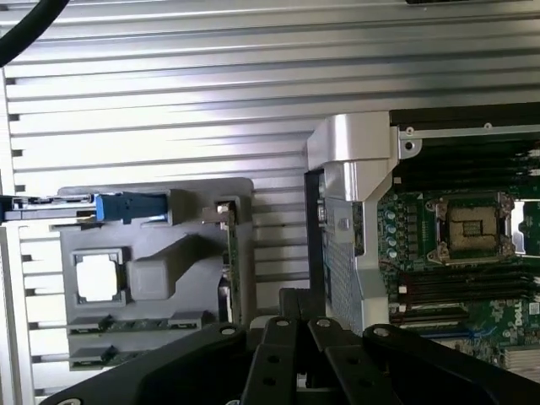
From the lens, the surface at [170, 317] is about fourteen inches away.
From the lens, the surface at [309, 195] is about fourteen inches away.
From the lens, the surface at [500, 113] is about eight inches away.
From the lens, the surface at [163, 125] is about fifteen inches away.
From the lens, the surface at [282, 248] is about fifteen inches away.
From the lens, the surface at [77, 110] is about fifteen inches away.
